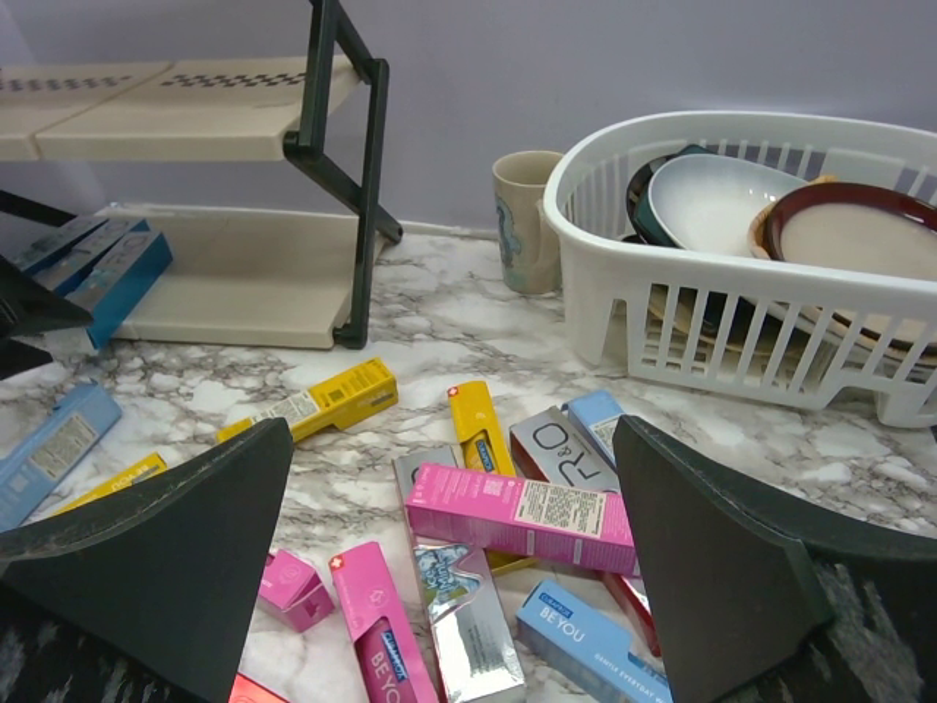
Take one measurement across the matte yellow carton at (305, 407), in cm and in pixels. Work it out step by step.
Physical size ≈ 3.9 cm
Edge pixels: (298, 392), (316, 431)
Size in pixels = √((316 − 298)² + (431 − 392)²) = 43 px
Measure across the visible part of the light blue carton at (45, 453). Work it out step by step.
Physical size ≈ 4.4 cm
Edge pixels: (28, 437), (66, 474)
Size in pixels = √((66 − 28)² + (474 − 437)²) = 53 px
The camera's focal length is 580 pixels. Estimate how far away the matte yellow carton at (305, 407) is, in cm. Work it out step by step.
Distance = focal length × physical size ÷ size in pixels = 580 × 3.9 ÷ 43 = 52.6 cm
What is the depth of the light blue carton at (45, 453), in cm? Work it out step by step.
Distance = focal length × physical size ÷ size in pixels = 580 × 4.4 ÷ 53 = 48.2 cm
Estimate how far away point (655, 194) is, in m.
0.548
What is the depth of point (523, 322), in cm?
63.5
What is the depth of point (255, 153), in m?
0.472
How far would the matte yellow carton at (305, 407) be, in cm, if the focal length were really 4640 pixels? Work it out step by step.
Distance = focal length × physical size ÷ size in pixels = 4640 × 3.9 ÷ 43 = 420.8 cm
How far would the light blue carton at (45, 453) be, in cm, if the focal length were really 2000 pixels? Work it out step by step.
Distance = focal length × physical size ÷ size in pixels = 2000 × 4.4 ÷ 53 = 166.0 cm
